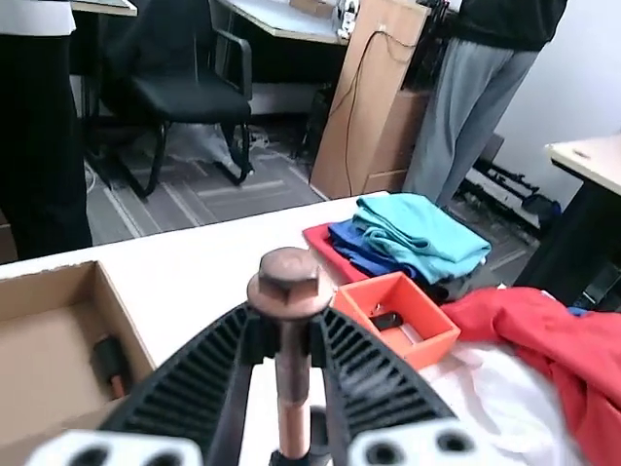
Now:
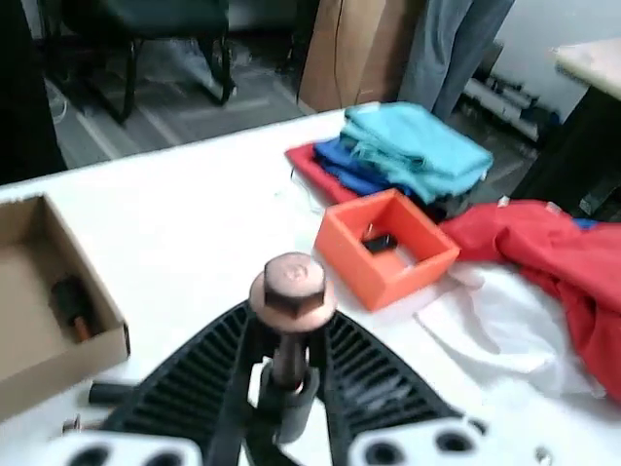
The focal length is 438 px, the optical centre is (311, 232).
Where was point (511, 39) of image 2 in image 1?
[511, 135]
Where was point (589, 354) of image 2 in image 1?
[583, 437]
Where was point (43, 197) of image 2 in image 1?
[97, 262]
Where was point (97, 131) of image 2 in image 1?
[122, 206]
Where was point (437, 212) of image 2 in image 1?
[440, 292]
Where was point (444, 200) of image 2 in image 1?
[446, 281]
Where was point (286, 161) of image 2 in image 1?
[303, 240]
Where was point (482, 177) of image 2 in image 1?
[482, 262]
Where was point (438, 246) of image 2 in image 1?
[440, 325]
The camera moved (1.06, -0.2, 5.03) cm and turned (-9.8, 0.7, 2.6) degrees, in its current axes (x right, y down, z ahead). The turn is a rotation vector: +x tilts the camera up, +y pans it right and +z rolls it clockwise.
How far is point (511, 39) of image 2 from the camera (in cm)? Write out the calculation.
Same point in image 1: (511, 135)
Lens distortion: small
Corrected for the turn = (511, 135) rotated by (9.8, -0.7, -2.6) degrees = (509, 44)
Shift in y = 44 - 39 = 5 px, too small to triangulate
Depth ~ 211.6 cm
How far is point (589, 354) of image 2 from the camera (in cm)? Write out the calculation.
Same point in image 1: (583, 437)
Lens distortion: small
Corrected for the turn = (583, 437) rotated by (9.8, -0.7, -2.6) degrees = (567, 339)
Shift in x = 567 - 589 = -22 px
Pixels from centre = 567 - 311 = 256 px
Depth = (focal length * move right - pixels from centre * move ahead) / shift = (438 * 1.06 - 256 * 5.03) / (-22) = (464.28 - 1287.68) / (-22) = -823.4 / (-22) = 37.4 cm
